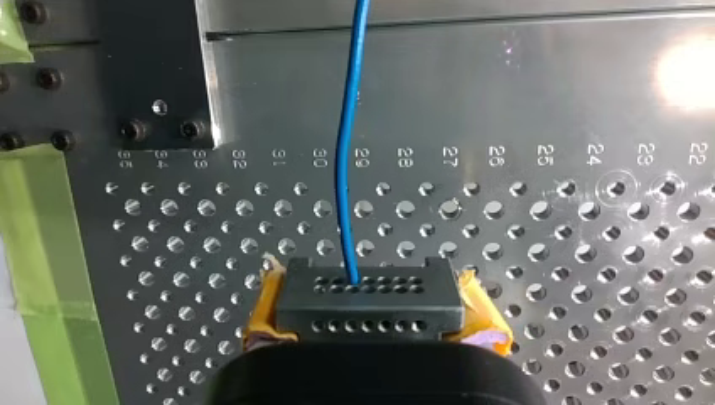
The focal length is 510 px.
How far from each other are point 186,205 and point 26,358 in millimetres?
155

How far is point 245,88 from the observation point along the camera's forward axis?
0.762 feet

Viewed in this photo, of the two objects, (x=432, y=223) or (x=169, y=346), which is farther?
(x=169, y=346)

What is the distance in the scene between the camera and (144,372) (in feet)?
0.962

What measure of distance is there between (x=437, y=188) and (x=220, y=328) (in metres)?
0.140

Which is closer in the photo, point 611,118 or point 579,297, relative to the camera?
point 611,118

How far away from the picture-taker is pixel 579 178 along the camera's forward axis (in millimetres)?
219

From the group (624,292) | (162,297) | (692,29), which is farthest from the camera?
(162,297)

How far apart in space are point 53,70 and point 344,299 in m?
0.220

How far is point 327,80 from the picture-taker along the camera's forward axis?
8.82 inches

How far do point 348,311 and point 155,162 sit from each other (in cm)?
18.6

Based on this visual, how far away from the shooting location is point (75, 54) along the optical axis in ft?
0.789

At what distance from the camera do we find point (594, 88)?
20.8 cm

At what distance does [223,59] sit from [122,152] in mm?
72

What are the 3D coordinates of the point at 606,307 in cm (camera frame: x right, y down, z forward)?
(11.4, 4.2, 23.5)

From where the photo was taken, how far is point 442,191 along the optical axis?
232 mm

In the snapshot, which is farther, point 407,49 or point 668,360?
point 668,360

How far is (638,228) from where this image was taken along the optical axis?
8.74 inches

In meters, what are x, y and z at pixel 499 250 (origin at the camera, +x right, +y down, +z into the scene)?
(0.065, 0.016, 0.237)

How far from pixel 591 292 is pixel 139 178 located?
225 mm

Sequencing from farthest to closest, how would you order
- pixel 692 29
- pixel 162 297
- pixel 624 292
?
pixel 162 297 → pixel 624 292 → pixel 692 29

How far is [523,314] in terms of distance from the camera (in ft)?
0.798

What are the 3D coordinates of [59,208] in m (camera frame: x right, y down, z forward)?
(-0.158, -0.004, 0.268)
